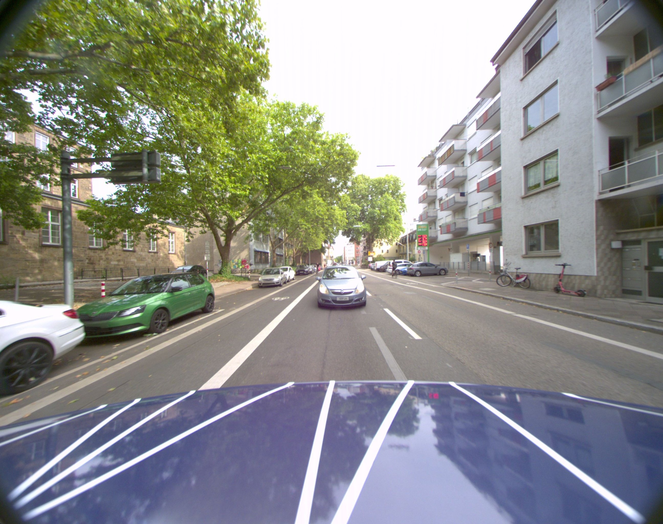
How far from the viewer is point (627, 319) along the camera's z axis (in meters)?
6.00

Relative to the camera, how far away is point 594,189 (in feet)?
26.9

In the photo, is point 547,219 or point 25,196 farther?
point 25,196

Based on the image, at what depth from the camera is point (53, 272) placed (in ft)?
64.0

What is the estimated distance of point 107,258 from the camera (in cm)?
2411

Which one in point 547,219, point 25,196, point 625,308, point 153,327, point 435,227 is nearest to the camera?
point 153,327

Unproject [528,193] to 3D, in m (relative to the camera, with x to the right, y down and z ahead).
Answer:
(9.39, -3.43, 11.17)

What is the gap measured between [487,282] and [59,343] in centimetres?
2030

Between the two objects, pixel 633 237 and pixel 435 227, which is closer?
pixel 633 237

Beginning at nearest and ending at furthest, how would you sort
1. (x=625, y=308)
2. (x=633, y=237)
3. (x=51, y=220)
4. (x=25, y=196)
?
(x=625, y=308) < (x=633, y=237) < (x=25, y=196) < (x=51, y=220)

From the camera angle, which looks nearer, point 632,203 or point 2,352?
point 2,352

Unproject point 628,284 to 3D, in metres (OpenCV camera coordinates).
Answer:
(10.07, 0.69, 7.92)

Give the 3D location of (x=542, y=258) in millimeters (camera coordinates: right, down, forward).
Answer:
(9286, -260, 10310)

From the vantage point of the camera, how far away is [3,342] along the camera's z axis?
2.99m

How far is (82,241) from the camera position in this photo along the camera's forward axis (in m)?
21.8

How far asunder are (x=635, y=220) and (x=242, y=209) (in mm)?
23122

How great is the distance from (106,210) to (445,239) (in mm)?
33042

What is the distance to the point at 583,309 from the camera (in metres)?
7.11

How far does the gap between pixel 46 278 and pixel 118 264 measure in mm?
6501

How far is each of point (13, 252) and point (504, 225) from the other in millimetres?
33085

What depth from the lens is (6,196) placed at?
13.8m

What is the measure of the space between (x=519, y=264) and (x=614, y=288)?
3.64 metres

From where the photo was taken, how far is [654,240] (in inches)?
281
